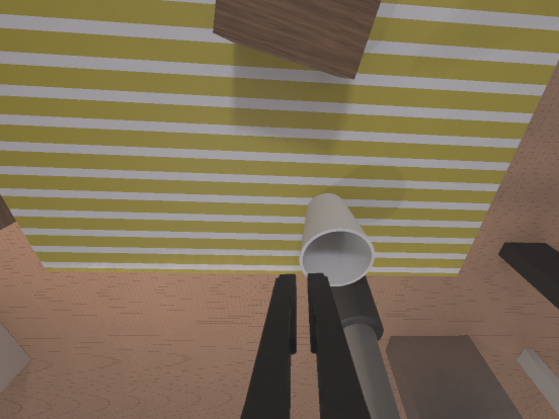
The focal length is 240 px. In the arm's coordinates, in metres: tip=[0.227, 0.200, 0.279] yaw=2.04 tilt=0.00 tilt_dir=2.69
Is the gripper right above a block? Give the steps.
Block: at (293, 14)
Going straight down, the gripper lands at: (298, 153)
Gap right in the picture ≈ -0.001 m
Gap up in the picture ≈ 0.114 m
Picture right, in the arm's axes = (cos(yaw), sin(yaw)) = (cos(2.04), sin(2.04)) = (-0.452, 0.892)
Picture up, in the arm's axes = (-sin(yaw), cos(yaw)) = (-0.892, -0.452)
Move = gap right × picture right + gap up × picture up = -0.001 × (-0.452, 0.892) + 0.114 × (-0.892, -0.452) = (-0.101, -0.052) m
Goal = tip + move = (0.227, 0.200) + (-0.101, -0.052) = (0.126, 0.148) m
Distance to move = √((-0.101)² + (-0.052)²) = 0.114 m
Lined up (within 0.02 m)? 0.114 ≥ 0.02, so no
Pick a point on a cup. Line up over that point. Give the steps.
Cup: at (334, 248)
Going straight down, the gripper lands at: (298, 153)
Gap right in the picture ≈ 0.038 m
Gap up in the picture ≈ -0.101 m
Picture right, in the arm's axes = (cos(yaw), sin(yaw)) = (cos(2.04), sin(2.04)) = (-0.452, 0.892)
Picture up, in the arm's axes = (-sin(yaw), cos(yaw)) = (-0.892, -0.452)
Move = gap right × picture right + gap up × picture up = 0.038 × (-0.452, 0.892) + (-0.101) × (-0.892, -0.452) = (0.073, 0.080) m
Goal = tip + move = (0.227, 0.200) + (0.073, 0.080) = (0.300, 0.280) m
Distance to move = √(0.073² + 0.080²) = 0.108 m
Already lined up (within 0.02 m)? 0.108 ≥ 0.02, so no
